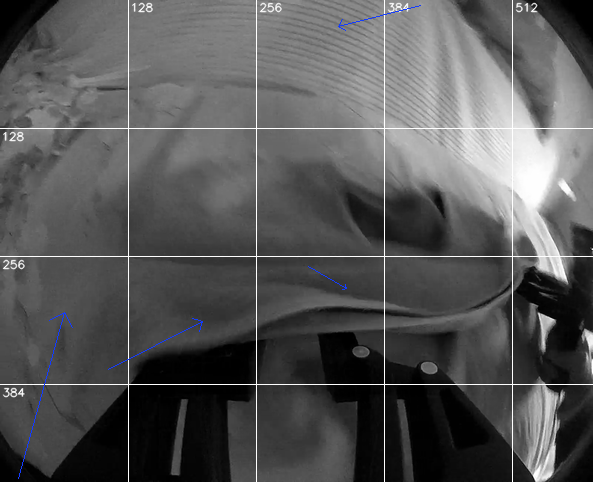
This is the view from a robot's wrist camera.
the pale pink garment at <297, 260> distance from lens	164mm
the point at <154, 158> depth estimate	174mm
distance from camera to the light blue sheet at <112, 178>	155mm
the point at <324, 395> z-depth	123mm
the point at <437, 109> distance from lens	281mm
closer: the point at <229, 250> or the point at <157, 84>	the point at <229, 250>
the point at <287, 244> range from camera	170mm
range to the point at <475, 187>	320mm
